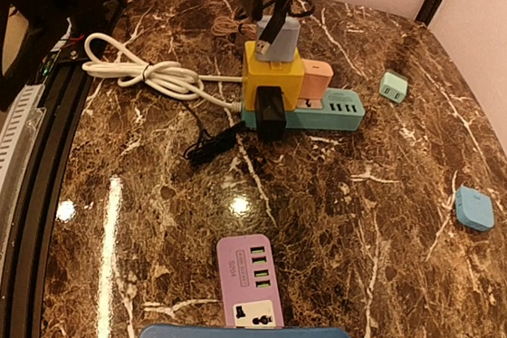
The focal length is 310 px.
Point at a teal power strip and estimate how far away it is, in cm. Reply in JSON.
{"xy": [342, 111], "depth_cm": 36.2}
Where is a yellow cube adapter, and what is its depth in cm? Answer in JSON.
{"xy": [283, 75], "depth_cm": 29.6}
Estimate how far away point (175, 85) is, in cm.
36.9
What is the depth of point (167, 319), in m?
0.27
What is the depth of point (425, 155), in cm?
38.9
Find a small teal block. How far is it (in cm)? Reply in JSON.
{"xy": [474, 212], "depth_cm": 33.9}
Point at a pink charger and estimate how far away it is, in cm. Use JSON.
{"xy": [252, 303], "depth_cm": 25.7}
